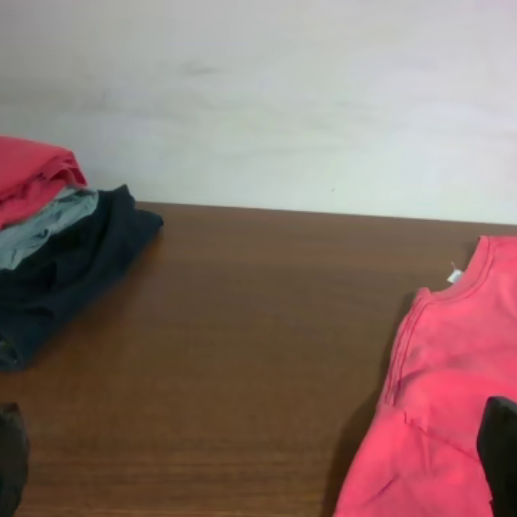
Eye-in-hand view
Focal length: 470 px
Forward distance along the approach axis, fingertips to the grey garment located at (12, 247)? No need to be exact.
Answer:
Still 29 cm.
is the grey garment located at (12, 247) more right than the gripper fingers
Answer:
no
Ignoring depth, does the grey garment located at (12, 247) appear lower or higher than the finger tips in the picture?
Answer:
The grey garment located at (12, 247) is higher in the picture.
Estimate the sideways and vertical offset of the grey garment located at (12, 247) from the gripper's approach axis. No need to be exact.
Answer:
The gripper should go 21 cm to the left and 9 cm down.
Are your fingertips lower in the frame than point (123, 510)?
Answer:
No.
